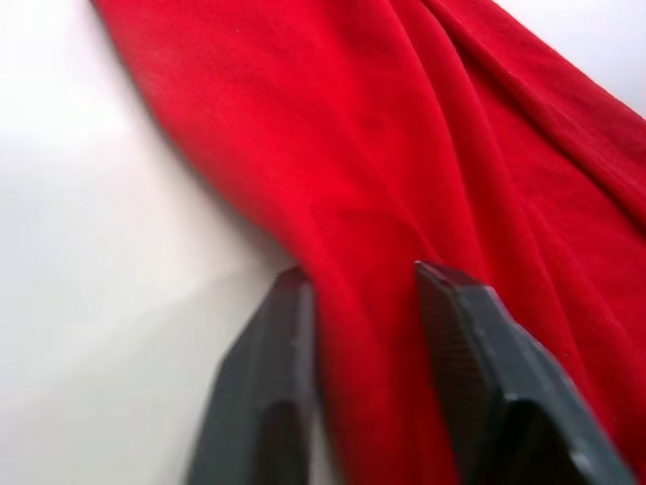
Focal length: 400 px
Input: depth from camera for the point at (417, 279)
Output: The camera is 9.0 cm from the point at (417, 279).
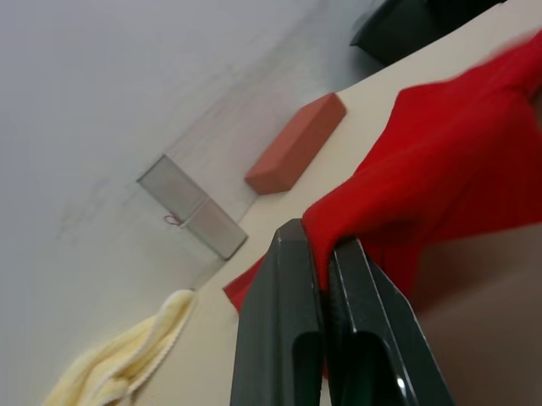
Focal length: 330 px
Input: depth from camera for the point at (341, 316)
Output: The camera is 6.2 cm from the point at (341, 316).
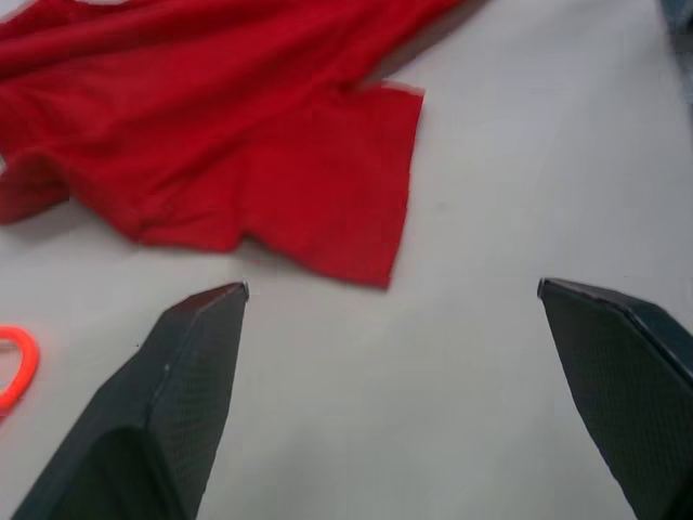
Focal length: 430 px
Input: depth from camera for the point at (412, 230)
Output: The camera is 20.2 cm from the point at (412, 230).
